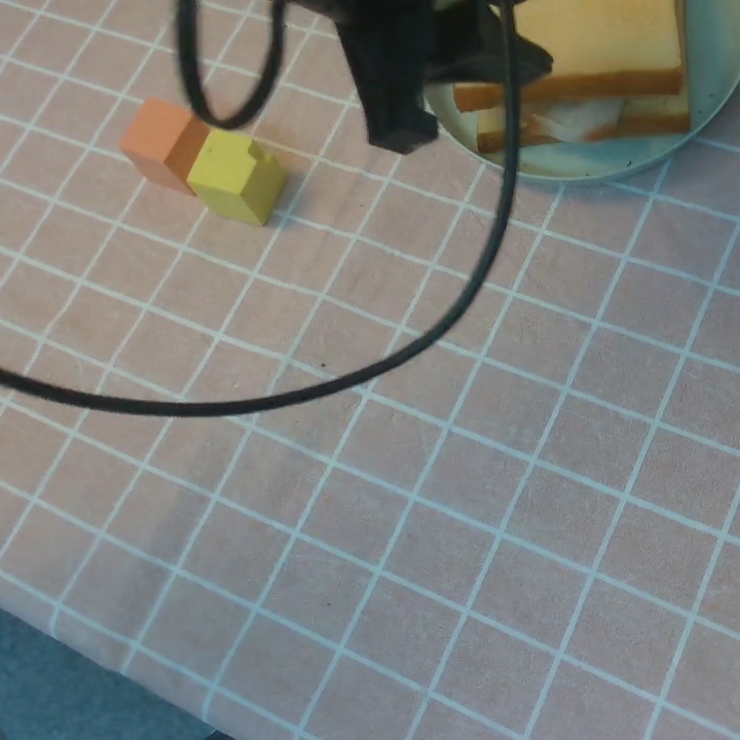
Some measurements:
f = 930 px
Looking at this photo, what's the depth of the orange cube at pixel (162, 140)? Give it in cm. I'd estimate 52.5 cm.
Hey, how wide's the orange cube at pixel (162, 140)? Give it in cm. Close to 4.1 cm.
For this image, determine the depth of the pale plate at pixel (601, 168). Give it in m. The depth is 0.509 m.
